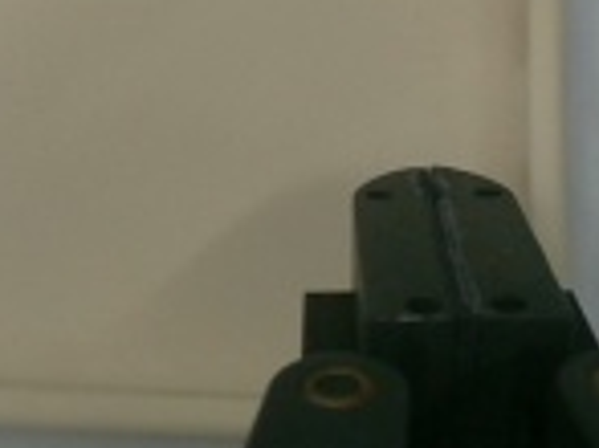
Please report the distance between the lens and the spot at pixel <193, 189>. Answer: around 11.9 centimetres
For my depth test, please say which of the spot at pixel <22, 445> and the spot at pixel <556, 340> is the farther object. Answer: the spot at pixel <22, 445>
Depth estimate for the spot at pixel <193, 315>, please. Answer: around 11.5 centimetres
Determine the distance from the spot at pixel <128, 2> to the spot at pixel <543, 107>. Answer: around 6.1 centimetres
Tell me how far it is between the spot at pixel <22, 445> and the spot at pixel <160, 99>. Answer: around 4.8 centimetres
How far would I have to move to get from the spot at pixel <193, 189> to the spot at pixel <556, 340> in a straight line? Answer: around 6.1 centimetres
